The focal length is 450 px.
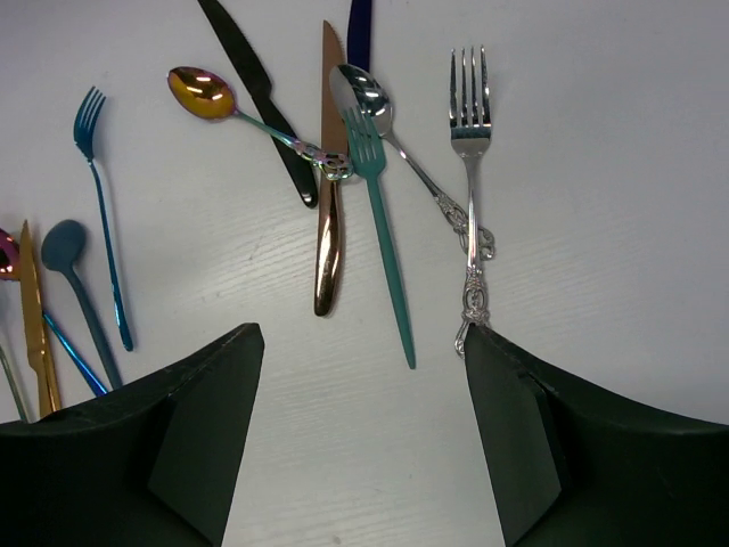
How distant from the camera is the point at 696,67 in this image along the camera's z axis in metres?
0.268

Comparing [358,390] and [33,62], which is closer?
[358,390]

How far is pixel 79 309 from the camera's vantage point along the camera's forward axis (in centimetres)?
34.6

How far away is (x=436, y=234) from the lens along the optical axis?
291 mm

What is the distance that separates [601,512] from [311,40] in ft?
1.126

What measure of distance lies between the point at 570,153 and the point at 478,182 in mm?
58

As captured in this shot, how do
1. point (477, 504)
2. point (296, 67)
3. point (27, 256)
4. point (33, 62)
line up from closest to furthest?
point (477, 504) < point (296, 67) < point (27, 256) < point (33, 62)

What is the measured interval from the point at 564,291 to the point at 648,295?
1.82 inches

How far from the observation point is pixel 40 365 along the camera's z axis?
0.343 m

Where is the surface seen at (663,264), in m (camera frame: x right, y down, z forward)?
(0.177, -0.004, 0.259)

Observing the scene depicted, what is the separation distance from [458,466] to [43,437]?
10.21 inches

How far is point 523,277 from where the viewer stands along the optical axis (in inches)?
10.86

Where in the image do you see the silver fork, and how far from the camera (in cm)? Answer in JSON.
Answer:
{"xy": [469, 148], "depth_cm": 29.0}

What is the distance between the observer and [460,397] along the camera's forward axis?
10.85 inches

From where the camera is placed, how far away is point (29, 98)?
38.5cm

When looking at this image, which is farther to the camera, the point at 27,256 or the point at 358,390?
the point at 27,256

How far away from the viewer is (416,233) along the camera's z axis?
0.294 meters

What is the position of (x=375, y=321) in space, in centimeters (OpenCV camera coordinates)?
(1.0, 3.3, 29.3)
